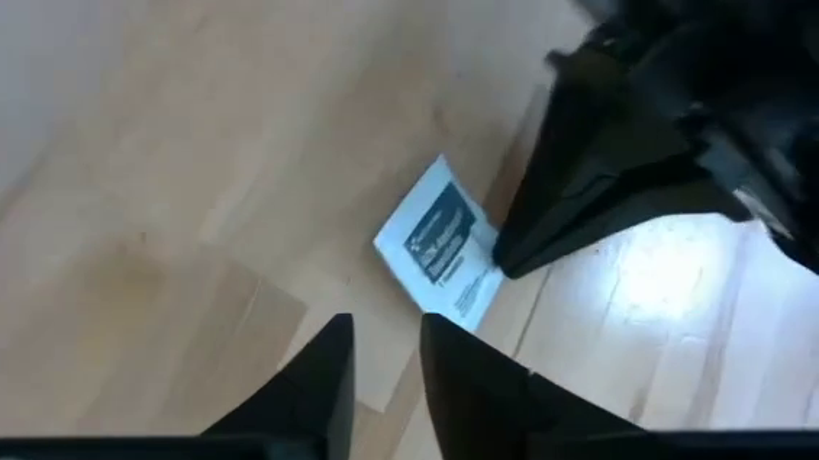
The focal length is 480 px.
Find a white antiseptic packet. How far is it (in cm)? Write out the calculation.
Pixel: (437, 237)
Edges: (405, 197), (486, 309)
Apparent size = sqrt((486 - 405)^2 + (309 - 197)^2) = 138 px
Actual size: about 5.6 cm
Distance = focal length * actual size / apparent size = 480 * 5.6 / 138 = 19.5 cm
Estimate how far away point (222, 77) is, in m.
0.149
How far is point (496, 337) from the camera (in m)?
0.190
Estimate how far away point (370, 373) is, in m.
0.167
